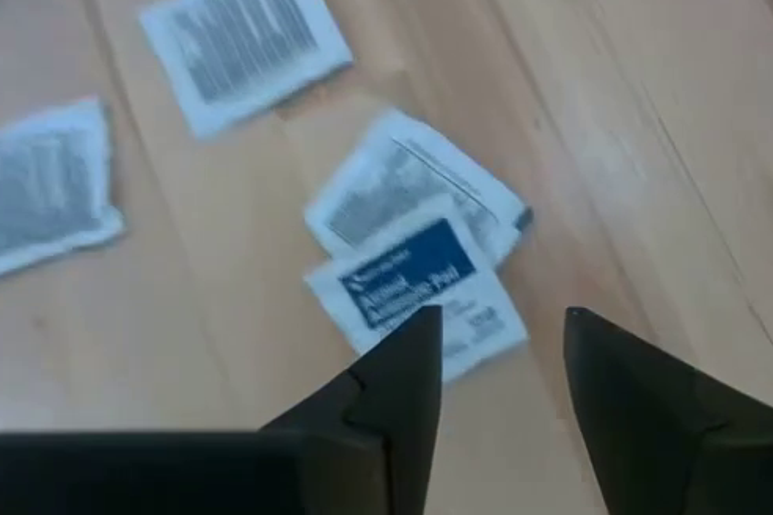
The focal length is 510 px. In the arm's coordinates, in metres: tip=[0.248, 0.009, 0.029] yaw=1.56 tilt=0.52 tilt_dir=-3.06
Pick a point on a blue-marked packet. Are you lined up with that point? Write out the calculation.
Blue-marked packet: at (418, 267)
Going straight down, the gripper lands at: (500, 324)
Gap right in the image: about -0.024 m
Gap up in the image: about 0.017 m
Image right, in the arm's axes = (cos(yaw), sin(yaw)) = (cos(1.56), sin(1.56)) = (0.011, 1.000)
Image up, in the arm's axes = (-sin(yaw), cos(yaw)) = (-1.000, 0.011)
Move = gap right * image right + gap up * image up = -0.024 * (0.011, 1.000) + 0.017 * (-1.000, 0.011) = (-0.017, -0.024) m
New position = tip + move = (0.248, 0.009) + (-0.017, -0.024) = (0.231, -0.015) m
Length of the move = sqrt((-0.017)^2 + (-0.024)^2) = 0.029 m
Lined up (within 0.02 m)? 0.029 >= 0.02, so no
